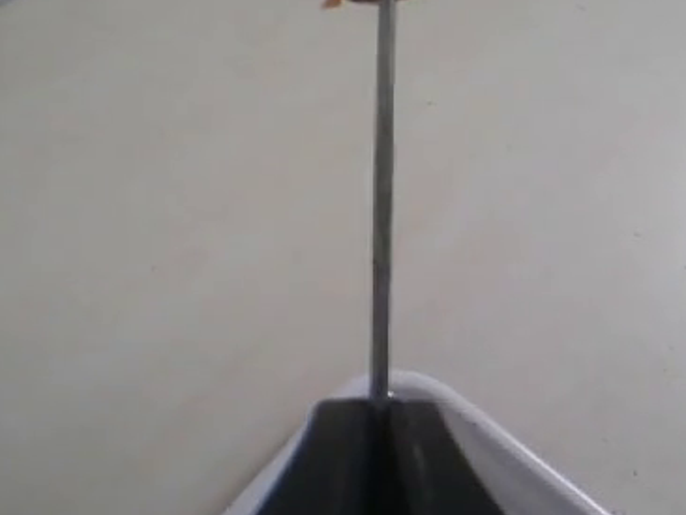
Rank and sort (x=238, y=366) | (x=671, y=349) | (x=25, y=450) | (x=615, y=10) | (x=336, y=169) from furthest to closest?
1. (x=615, y=10)
2. (x=336, y=169)
3. (x=671, y=349)
4. (x=238, y=366)
5. (x=25, y=450)

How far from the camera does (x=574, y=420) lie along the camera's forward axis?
0.334 meters

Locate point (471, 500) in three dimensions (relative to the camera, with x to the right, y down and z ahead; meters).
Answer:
(0.013, 0.024, 0.091)

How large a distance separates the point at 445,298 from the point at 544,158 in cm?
8.9

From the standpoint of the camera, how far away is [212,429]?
1.038 feet

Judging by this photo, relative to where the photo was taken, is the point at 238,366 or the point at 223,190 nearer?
the point at 238,366

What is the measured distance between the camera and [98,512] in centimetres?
29.8

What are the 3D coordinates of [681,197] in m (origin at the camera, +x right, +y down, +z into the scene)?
(0.147, -0.026, 0.397)

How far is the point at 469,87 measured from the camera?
1.370 feet

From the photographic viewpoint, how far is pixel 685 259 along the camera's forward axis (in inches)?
14.92

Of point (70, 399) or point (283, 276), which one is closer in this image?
point (70, 399)

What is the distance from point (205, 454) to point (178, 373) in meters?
0.031

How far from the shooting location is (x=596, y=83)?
0.429 metres

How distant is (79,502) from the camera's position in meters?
0.299

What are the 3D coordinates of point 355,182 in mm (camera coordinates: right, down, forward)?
(5, -31, 381)

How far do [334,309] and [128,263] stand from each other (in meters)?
0.079

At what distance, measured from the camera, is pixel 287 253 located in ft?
1.176

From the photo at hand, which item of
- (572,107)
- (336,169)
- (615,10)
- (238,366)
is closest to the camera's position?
(238,366)

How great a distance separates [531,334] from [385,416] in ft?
0.822

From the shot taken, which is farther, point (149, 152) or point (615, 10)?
point (615, 10)

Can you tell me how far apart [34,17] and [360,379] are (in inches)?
8.72

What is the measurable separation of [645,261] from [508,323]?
0.227ft

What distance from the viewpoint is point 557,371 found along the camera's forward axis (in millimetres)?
344
